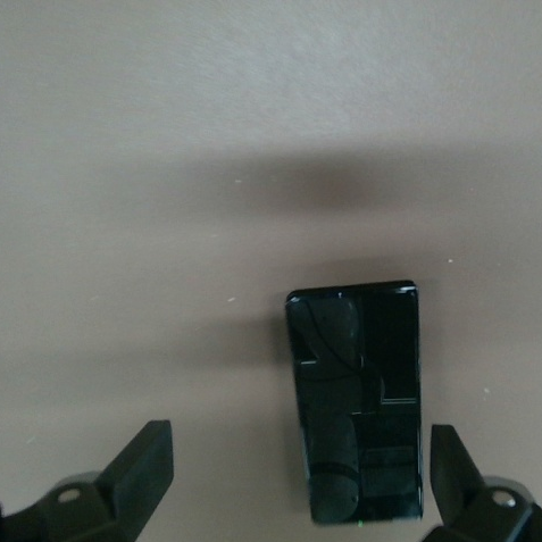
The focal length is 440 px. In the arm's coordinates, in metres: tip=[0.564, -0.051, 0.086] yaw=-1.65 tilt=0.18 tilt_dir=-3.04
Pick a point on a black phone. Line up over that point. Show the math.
Black phone: pixel (352, 334)
Going straight down, the gripper lands at: (308, 342)
Offset right in the image: about 0.024 m
Offset up in the image: about 0.004 m
Image right, in the arm's axes = (cos(yaw), sin(yaw)) = (cos(-1.65), sin(-1.65)) = (-0.079, -0.997)
Image up, in the arm's axes = (-sin(yaw), cos(yaw)) = (0.997, -0.079)
Move = offset right * image right + offset up * image up = 0.024 * (-0.079, -0.997) + 0.004 * (0.997, -0.079) = (0.002, -0.024) m
Goal = tip + move = (0.564, -0.051) + (0.002, -0.024) = (0.566, -0.075) m
Distance to move = sqrt(0.002^2 + (-0.024)^2) = 0.024 m
Already lined up (within 0.02 m)? 0.024 >= 0.02, so no
